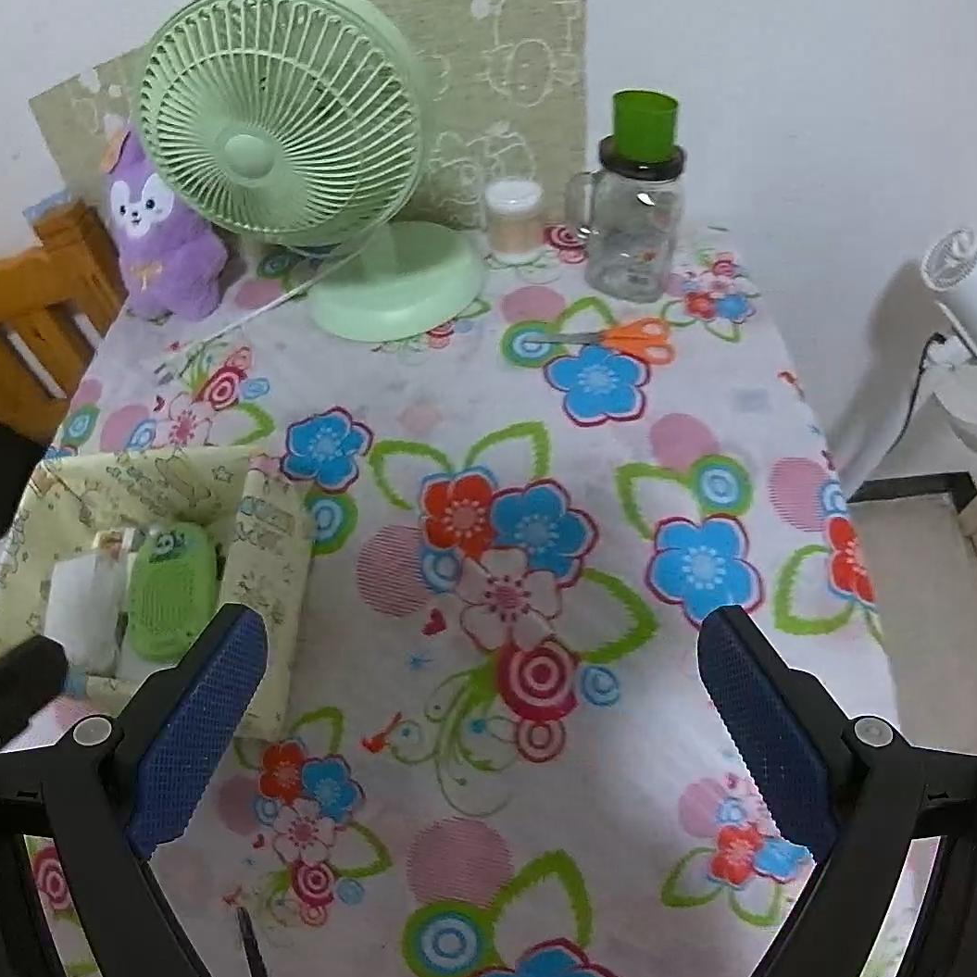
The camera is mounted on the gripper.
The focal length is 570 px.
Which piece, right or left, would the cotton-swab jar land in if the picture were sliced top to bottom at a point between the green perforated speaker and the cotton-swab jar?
right
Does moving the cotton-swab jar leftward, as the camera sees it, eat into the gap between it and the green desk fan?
yes
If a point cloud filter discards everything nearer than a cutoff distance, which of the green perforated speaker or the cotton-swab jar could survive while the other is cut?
the cotton-swab jar
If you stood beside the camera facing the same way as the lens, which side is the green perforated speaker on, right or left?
left
